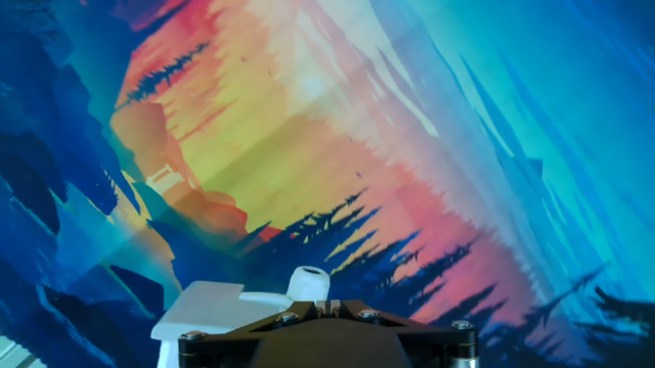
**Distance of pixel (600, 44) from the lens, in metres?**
0.46 m

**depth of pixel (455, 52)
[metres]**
0.45 m

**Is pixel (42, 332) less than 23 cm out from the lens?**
No

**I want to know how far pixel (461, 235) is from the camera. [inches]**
19 in

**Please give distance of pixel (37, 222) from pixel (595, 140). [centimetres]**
56 cm

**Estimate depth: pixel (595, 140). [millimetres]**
472 mm

